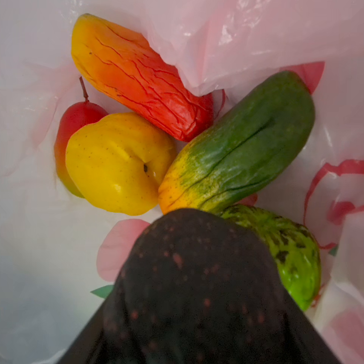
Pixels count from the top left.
[request] Which is closer to the hand's fingertips, the black avocado at pixel (197,288) or the green-orange mango at pixel (240,147)?
[reply] the black avocado
[request] which direction should the robot hand go, and how much, to face the yellow lemon at pixel (113,163) straight on
(Unit: metres)
[reply] left: 0.055 m, up: 0.010 m
[request] For the green lime at pixel (290,257), what's the left/right correction for the gripper in metres?
[reply] right: 0.051 m
[request] How deep is the green lime at pixel (290,257) relative to the fingertips, in the gripper's pointing direction in metres?
[reply] 0.040 m
[request] Range to the yellow lemon at pixel (113,163) in metres?
[reply] 0.163 m
